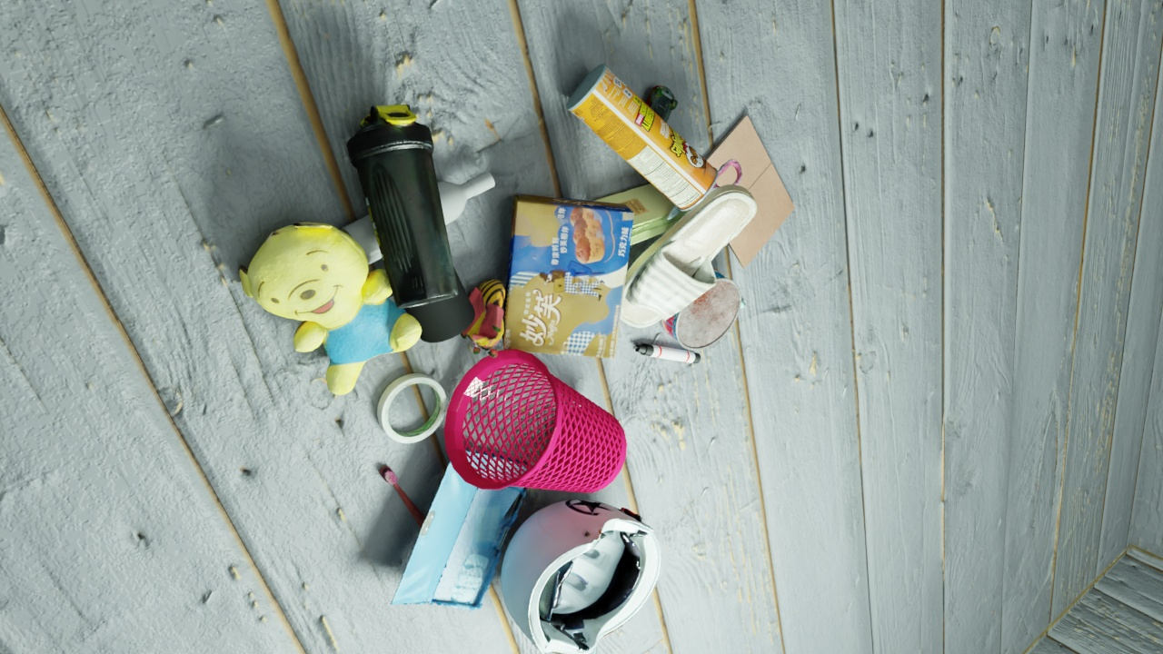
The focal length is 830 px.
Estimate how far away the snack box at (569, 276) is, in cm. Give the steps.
Edge pixels: (572, 199), (556, 354)
Physical span across the view ≈ 20.9 cm
Span in pixels = √((572 - 556)² + (354 - 199)²) = 156 px
Depth = focal length · physical span / span in pixels = 830 · 20.9 / 156 = 111.2 cm
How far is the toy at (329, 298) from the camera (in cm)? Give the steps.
Edge pixels: (271, 232), (379, 355)
Physical span across the view ≈ 18.8 cm
Span in pixels = √((379 - 271)² + (355 - 232)²) = 164 px
Depth = focal length · physical span / span in pixels = 830 · 18.8 / 164 = 95.1 cm
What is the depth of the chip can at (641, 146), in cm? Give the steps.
Edge pixels: (581, 82), (705, 194)
Physical span across the view ≈ 22.4 cm
Span in pixels = √((705 - 581)² + (194 - 82)²) = 167 px
Depth = focal length · physical span / span in pixels = 830 · 22.4 / 167 = 111.3 cm
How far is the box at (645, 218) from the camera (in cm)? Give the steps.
Edge pixels: (595, 200), (680, 213)
Physical span across the view ≈ 12.7 cm
Span in pixels = √((680 - 595)² + (213 - 200)²) = 86 px
Depth = focal length · physical span / span in pixels = 830 · 12.7 / 86 = 122.6 cm
